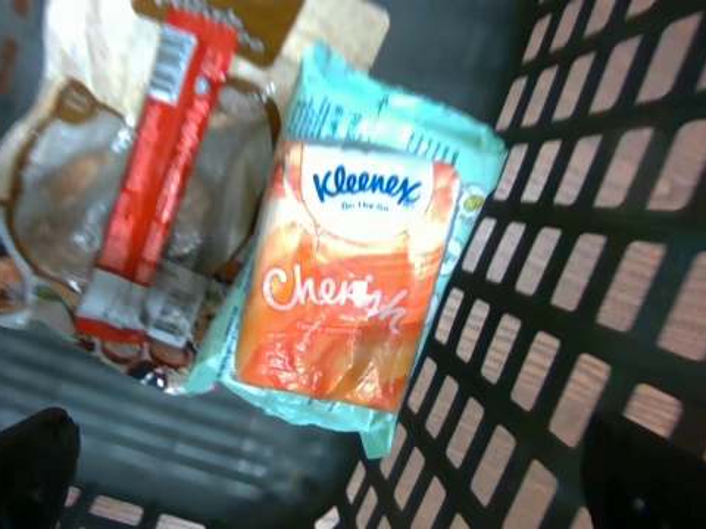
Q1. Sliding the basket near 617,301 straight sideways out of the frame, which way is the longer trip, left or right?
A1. left

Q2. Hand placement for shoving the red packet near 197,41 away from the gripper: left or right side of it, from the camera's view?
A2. right

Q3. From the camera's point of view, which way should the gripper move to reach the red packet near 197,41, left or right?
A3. left

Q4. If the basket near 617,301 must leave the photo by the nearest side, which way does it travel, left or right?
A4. right

